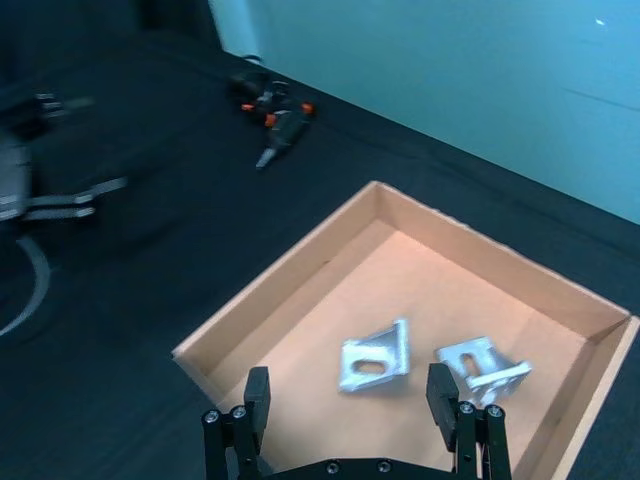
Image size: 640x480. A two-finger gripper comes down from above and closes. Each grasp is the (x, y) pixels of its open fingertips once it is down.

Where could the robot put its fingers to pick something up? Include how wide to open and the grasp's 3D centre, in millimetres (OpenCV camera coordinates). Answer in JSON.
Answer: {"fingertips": [[372, 415], [400, 309]], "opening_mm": 78, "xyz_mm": [46, 78, 263]}

